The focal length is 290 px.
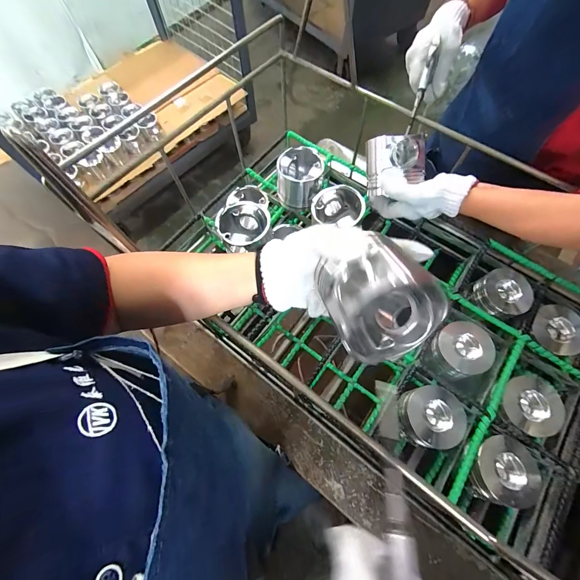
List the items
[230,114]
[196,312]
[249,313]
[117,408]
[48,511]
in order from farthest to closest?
[230,114], [249,313], [196,312], [117,408], [48,511]

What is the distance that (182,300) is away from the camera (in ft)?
1.06

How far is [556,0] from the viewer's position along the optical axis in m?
0.35

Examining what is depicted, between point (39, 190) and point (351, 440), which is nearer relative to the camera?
point (351, 440)

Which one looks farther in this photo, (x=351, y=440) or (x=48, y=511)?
(x=351, y=440)

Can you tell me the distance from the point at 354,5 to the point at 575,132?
6.198 ft

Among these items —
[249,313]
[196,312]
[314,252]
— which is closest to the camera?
[314,252]

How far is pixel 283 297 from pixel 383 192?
277mm

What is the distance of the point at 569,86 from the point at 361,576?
579 millimetres

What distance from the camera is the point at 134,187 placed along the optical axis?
141.1 centimetres

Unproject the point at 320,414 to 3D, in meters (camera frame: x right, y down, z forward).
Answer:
(0.058, 0.238, 0.553)

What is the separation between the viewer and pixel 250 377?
0.55 m

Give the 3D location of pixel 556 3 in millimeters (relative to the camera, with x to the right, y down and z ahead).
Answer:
(336, -362, 355)

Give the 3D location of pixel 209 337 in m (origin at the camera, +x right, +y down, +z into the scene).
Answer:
(-0.162, 0.095, 0.582)

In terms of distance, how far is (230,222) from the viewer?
0.55 m

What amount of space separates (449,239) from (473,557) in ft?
1.87

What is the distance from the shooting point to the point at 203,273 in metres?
0.32

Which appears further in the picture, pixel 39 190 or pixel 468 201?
pixel 39 190

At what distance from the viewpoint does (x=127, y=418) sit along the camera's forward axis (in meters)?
0.18

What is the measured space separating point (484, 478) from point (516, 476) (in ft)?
0.14

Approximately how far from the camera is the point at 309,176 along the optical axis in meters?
0.57

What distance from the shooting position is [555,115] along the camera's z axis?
39.9 centimetres

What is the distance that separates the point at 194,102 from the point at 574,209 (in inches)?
62.66
